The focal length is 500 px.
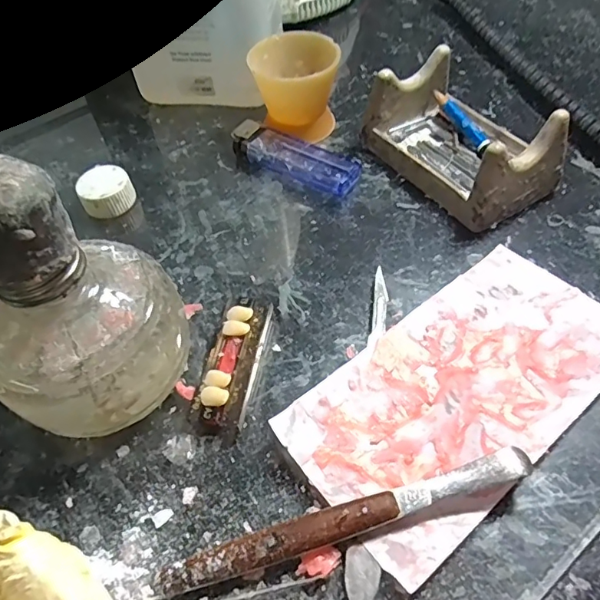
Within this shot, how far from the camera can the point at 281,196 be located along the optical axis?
281 mm

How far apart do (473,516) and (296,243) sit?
5.87 inches

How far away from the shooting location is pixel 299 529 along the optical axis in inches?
6.56

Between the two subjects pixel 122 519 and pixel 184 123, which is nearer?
pixel 122 519

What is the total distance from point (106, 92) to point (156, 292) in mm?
231

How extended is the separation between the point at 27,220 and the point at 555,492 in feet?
0.643

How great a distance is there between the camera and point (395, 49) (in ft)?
1.202

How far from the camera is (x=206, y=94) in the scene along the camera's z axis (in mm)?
321

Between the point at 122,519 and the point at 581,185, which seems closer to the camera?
the point at 122,519

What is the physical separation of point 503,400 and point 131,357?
0.143 m

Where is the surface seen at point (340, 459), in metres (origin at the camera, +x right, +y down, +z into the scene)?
(0.015, 0.059, 0.185)

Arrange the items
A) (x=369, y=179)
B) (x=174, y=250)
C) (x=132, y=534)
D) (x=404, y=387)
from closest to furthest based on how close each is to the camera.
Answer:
(x=132, y=534)
(x=404, y=387)
(x=174, y=250)
(x=369, y=179)

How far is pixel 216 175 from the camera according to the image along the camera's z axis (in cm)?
29.4

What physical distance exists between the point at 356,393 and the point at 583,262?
5.25 inches

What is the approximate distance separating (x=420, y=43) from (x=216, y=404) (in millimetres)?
313

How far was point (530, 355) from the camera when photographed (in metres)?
0.209

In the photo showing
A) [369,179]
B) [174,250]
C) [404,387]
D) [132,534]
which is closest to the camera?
[132,534]

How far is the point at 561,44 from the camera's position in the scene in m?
0.358

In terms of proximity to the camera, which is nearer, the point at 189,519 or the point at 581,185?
the point at 189,519

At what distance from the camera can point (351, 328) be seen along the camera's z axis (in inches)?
8.90

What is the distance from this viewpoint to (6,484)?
0.626 feet

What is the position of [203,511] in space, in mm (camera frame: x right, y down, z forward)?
(-35, 77, 182)

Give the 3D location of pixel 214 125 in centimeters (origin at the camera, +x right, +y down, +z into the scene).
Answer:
(-5.5, -11.3, 32.2)
